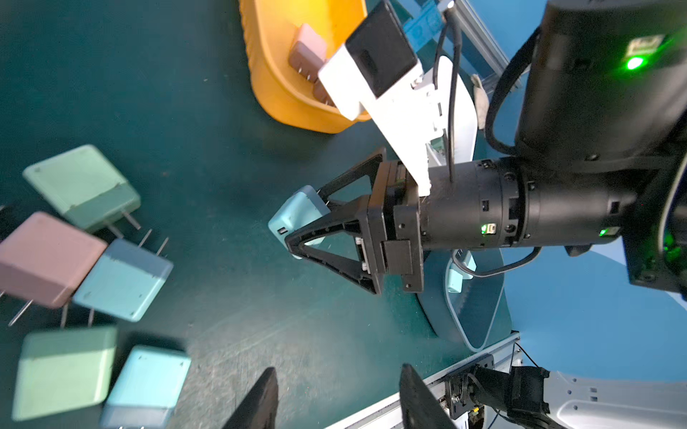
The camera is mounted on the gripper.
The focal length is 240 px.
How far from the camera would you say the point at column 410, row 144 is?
13.5 cm
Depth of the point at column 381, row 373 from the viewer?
33.8 cm
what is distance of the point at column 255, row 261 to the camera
24.9 cm
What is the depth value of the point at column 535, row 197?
12.9 cm
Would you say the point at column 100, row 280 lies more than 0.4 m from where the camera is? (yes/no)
no
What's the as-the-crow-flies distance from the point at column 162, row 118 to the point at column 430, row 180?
23.3 cm
